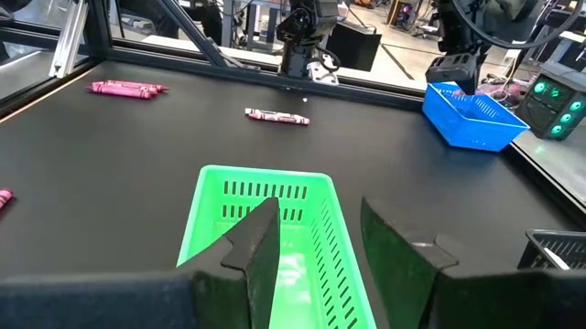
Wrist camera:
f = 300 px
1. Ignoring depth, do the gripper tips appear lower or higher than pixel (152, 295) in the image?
Higher.
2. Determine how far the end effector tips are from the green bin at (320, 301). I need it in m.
0.144 meters.
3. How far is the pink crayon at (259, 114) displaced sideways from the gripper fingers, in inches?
Left: 2.4 inches.
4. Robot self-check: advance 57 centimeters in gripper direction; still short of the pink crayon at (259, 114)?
No.
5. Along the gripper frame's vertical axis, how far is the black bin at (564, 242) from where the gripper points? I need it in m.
Down: 0.100 meters.
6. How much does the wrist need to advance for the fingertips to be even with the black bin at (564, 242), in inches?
4.9 inches.
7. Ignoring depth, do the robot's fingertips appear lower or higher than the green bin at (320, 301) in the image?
Higher.
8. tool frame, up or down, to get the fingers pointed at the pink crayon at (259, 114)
Down.
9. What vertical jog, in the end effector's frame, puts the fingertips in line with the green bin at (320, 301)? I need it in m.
Down: 0.120 meters.
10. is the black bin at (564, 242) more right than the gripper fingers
Yes.
